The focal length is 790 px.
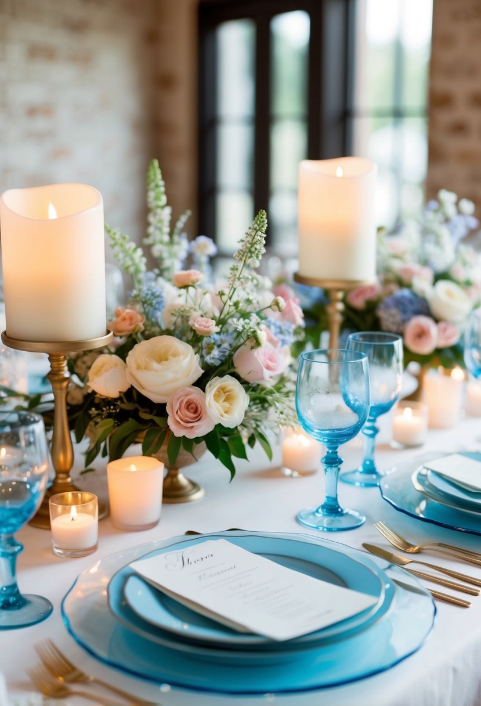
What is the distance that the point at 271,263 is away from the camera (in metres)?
2.99

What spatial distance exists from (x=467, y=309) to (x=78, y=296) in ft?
3.08

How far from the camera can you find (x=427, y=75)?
415cm

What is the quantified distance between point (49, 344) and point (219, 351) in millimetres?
245

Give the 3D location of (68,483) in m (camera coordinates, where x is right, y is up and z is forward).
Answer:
(-0.25, -0.19, 1.16)

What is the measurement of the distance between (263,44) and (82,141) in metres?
1.25

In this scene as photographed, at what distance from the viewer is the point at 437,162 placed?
4004 millimetres

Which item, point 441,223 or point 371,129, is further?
point 371,129

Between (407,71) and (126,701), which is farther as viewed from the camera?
(407,71)

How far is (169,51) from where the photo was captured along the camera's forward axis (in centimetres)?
525

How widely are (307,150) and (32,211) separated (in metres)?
3.72

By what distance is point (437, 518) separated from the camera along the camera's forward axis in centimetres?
108

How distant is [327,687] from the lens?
27.4 inches

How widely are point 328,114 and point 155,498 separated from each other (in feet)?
12.8

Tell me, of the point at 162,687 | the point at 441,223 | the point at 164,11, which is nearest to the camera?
the point at 162,687

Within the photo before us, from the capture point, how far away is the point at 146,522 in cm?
108

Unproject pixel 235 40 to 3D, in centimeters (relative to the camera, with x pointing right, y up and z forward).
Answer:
(-3, 198, 502)

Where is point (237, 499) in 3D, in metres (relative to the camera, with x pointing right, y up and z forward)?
(-0.01, -0.22, 1.20)

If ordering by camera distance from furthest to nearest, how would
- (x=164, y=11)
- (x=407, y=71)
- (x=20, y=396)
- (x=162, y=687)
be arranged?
(x=164, y=11) → (x=407, y=71) → (x=20, y=396) → (x=162, y=687)

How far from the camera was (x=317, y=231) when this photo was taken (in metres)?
1.56

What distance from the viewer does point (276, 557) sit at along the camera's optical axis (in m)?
0.91

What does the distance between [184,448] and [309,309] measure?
32.3 inches

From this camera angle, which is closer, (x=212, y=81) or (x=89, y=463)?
(x=89, y=463)
